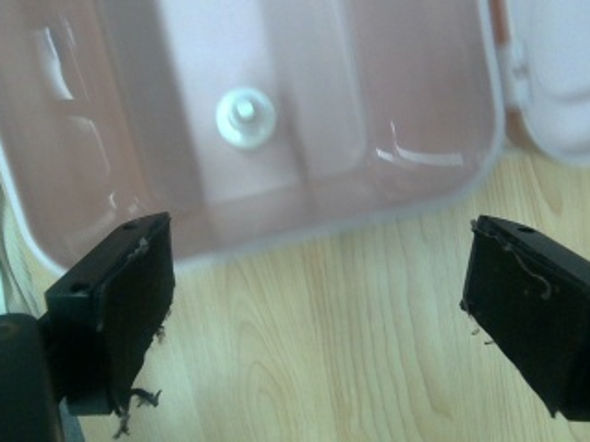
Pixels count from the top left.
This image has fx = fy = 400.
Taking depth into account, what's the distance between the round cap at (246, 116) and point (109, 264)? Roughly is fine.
Around 19 cm
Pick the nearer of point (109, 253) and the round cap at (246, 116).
Point (109, 253)
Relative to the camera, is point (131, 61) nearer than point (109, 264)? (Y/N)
N
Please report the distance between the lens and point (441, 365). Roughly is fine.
Around 29 cm
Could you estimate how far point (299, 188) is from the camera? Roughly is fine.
Around 26 cm
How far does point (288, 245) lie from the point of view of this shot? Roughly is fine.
Around 26 cm
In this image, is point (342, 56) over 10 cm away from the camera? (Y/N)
Y
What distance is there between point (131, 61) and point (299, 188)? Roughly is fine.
Around 13 cm
